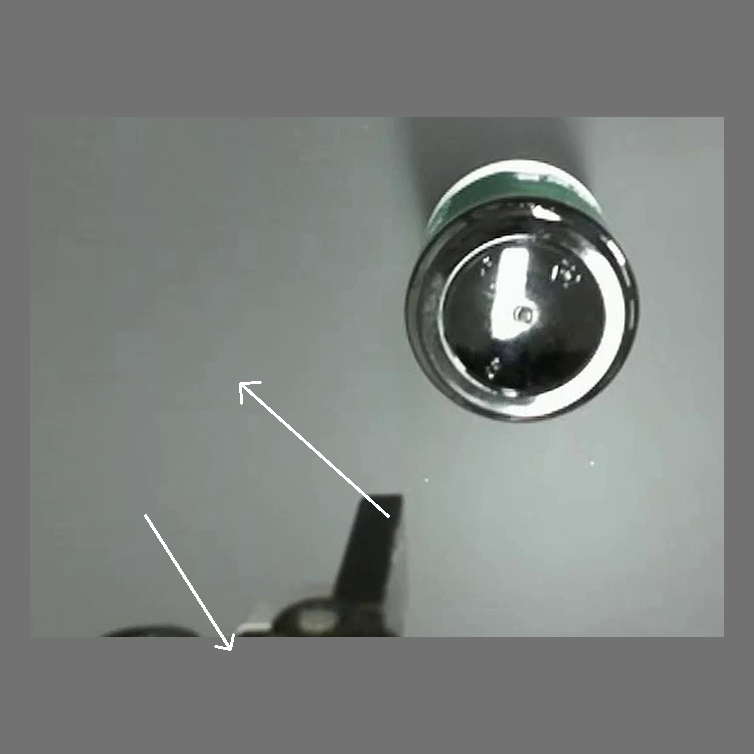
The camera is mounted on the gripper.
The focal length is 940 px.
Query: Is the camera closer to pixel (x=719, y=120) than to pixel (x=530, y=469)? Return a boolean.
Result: True
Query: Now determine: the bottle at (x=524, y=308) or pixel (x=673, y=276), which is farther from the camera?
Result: It would be pixel (x=673, y=276).
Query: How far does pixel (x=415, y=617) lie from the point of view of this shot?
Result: It's about 16.6 inches away.
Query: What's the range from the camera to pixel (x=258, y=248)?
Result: 14.7 inches from the camera.
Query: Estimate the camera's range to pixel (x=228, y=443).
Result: Approximately 15.9 inches.
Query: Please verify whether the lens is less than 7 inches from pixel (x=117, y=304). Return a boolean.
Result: False
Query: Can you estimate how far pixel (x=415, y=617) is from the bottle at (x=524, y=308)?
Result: Estimated: 8.5 inches.
